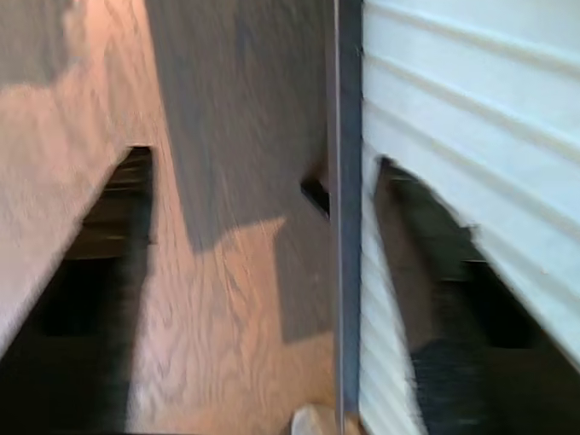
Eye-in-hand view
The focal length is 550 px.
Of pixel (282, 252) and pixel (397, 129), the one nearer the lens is pixel (397, 129).
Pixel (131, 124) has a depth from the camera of 0.488 metres.
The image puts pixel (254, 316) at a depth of 0.662 metres.
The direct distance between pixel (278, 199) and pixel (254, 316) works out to 0.157 metres.
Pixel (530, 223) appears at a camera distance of 0.289 metres.
